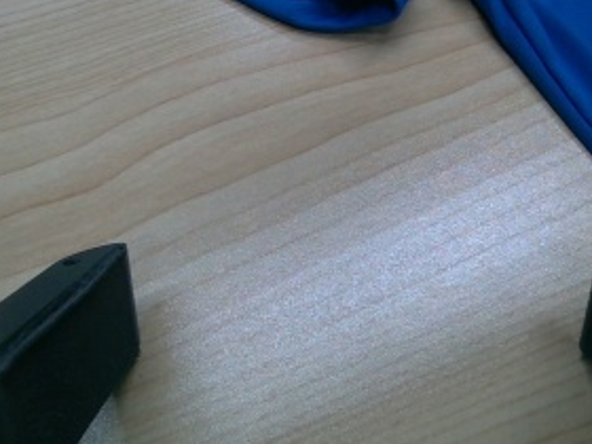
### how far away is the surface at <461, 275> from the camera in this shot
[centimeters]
Depth: 10.2 cm.

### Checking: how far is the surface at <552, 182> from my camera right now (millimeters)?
Roughly 112 mm.

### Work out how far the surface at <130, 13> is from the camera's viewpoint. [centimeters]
Depth: 14.8 cm.

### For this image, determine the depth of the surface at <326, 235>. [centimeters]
It's about 10.8 cm away.

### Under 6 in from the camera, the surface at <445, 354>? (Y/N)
Y.

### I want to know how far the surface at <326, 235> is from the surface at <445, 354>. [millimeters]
Close to 37 mm.

